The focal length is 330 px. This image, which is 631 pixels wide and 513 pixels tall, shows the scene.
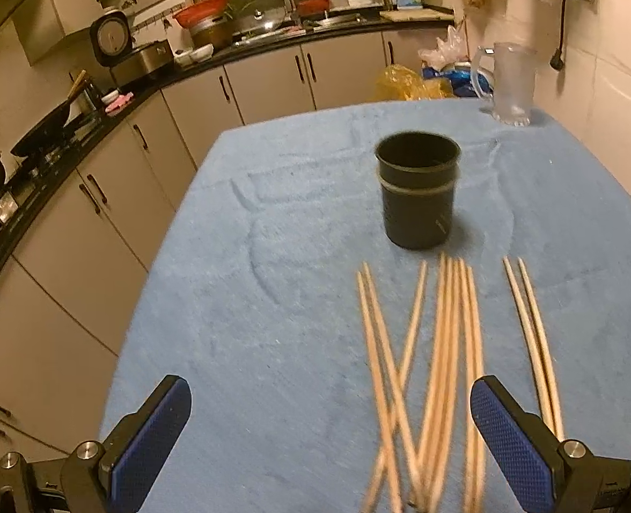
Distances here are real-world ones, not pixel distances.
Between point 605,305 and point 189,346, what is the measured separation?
1.382ft

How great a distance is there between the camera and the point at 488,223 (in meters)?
0.338

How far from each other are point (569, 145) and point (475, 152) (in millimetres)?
205

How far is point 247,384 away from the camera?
262mm

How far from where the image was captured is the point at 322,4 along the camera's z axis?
1501 mm

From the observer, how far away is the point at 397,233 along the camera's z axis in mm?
328

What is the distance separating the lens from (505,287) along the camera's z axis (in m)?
0.275

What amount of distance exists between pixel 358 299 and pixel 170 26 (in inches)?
83.24

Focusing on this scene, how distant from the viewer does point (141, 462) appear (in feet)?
0.224

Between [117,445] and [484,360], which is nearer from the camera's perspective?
[117,445]

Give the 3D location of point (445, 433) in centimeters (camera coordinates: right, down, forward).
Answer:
(9.2, 12.4, 19.7)

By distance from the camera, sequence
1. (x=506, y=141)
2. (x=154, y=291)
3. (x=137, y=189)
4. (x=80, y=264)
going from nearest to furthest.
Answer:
(x=154, y=291) < (x=506, y=141) < (x=80, y=264) < (x=137, y=189)

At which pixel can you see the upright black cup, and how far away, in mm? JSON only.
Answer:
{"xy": [417, 190], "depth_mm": 279}

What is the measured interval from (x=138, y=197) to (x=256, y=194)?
39.10 inches

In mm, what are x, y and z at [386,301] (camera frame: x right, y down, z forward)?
(65, 41, 295)

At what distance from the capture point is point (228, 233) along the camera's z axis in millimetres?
414

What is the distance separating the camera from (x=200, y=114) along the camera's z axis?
4.903ft

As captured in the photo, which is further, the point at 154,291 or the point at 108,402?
the point at 154,291
